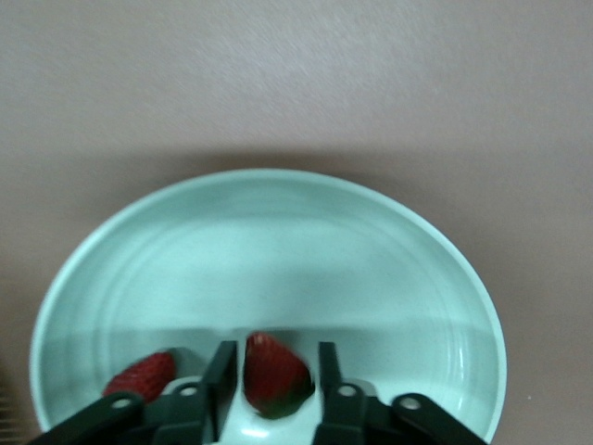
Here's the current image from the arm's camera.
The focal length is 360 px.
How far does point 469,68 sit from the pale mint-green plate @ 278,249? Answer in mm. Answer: 106 mm.
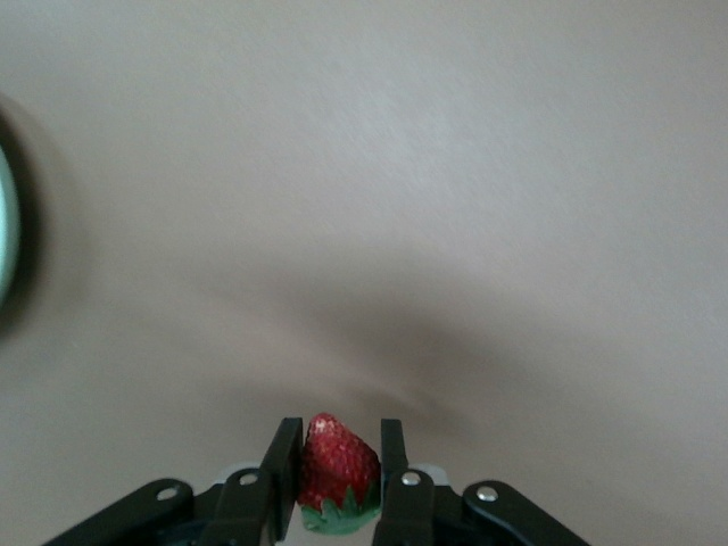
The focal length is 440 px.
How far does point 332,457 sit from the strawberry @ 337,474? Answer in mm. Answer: 5 mm.
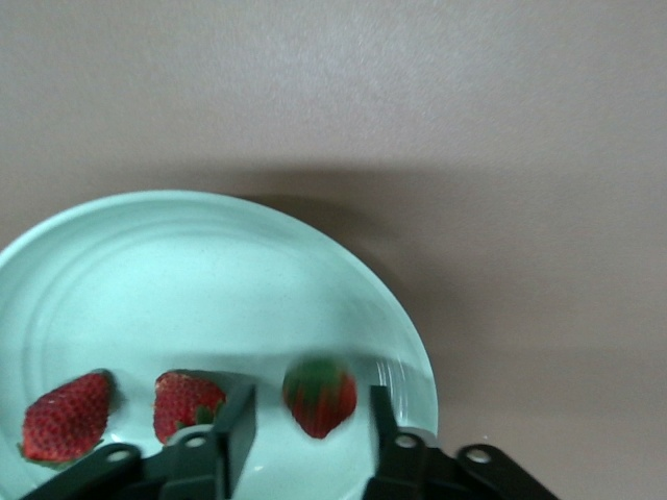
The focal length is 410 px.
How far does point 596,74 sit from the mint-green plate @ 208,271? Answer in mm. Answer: 169 mm.
